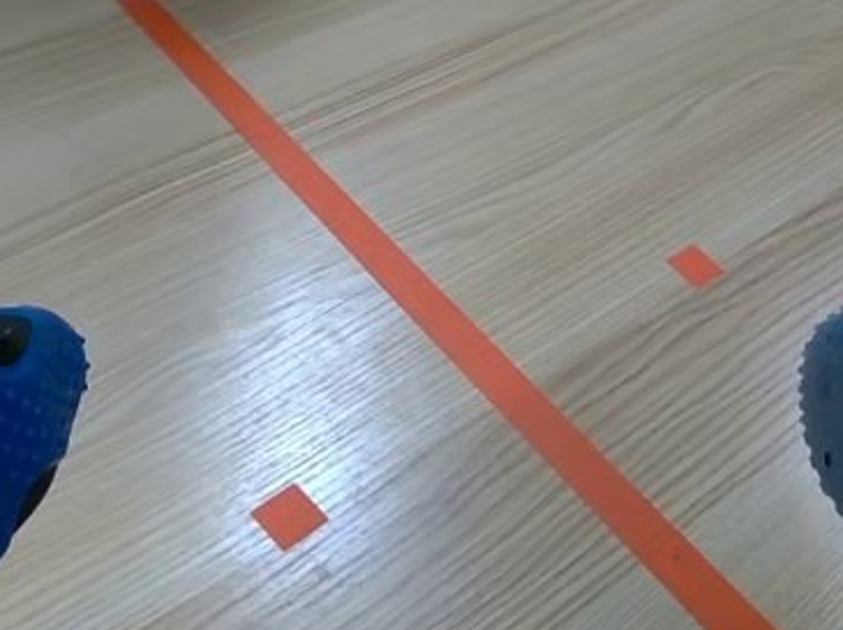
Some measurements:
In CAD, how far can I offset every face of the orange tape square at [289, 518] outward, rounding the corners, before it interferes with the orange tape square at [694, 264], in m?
0.185

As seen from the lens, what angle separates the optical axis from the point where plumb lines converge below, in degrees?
37

